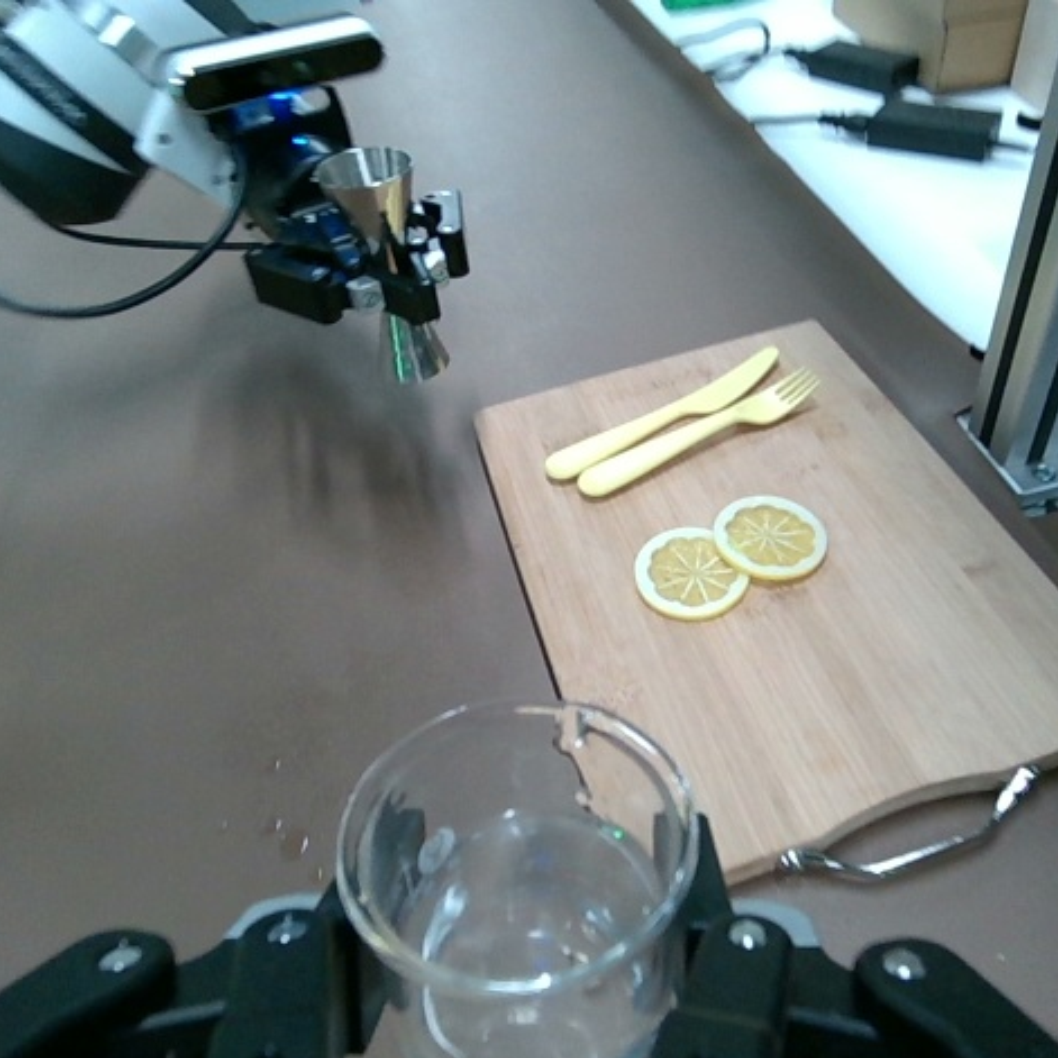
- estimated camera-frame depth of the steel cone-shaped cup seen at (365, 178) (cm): 43
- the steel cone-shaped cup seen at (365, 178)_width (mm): 43
